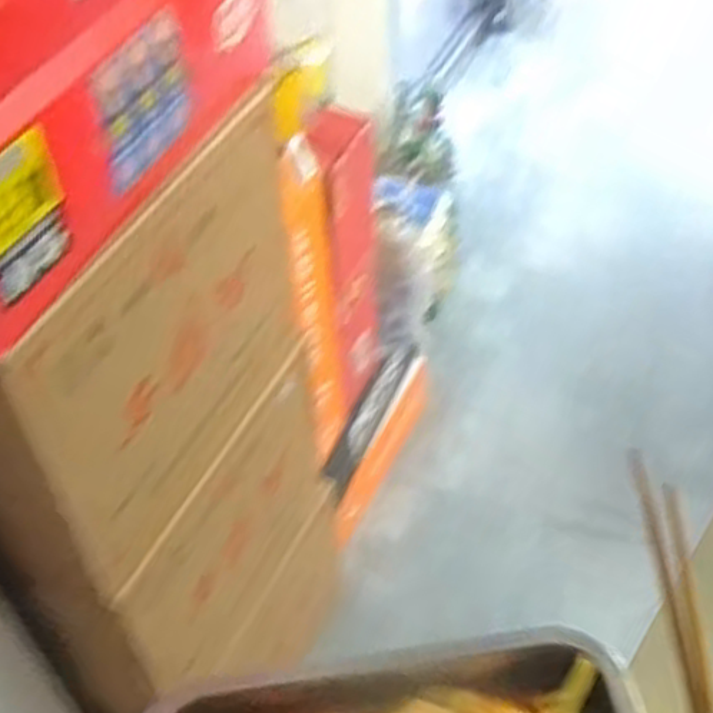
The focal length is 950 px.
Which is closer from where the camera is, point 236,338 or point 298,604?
point 236,338

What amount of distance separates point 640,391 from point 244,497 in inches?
38.35

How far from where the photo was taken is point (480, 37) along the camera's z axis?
271.0 cm

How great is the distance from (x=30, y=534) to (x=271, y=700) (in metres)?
0.400

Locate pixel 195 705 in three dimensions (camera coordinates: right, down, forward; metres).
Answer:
(-0.084, 0.183, 0.487)

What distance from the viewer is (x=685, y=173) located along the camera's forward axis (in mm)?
2503

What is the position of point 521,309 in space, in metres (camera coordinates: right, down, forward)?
(0.335, -0.090, 1.908)

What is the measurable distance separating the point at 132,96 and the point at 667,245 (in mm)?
1680

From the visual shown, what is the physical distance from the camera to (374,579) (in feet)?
5.010

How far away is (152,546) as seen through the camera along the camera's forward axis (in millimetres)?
856

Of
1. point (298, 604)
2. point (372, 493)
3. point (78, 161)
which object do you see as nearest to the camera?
point (78, 161)

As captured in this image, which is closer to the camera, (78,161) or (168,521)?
(78,161)

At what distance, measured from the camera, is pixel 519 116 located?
2.573 m

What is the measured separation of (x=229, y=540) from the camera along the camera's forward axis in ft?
3.299

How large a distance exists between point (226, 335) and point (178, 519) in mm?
175

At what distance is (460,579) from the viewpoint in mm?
1495

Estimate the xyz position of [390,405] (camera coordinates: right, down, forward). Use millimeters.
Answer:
(58, 85, 1570)

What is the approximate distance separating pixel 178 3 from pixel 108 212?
14.9 cm

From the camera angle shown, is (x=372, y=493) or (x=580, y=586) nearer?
(x=580, y=586)

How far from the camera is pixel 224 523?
98.0cm

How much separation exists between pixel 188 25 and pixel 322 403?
1.982 ft

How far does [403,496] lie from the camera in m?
1.588

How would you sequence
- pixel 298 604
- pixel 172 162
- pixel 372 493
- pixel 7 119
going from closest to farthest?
pixel 7 119 < pixel 172 162 < pixel 298 604 < pixel 372 493
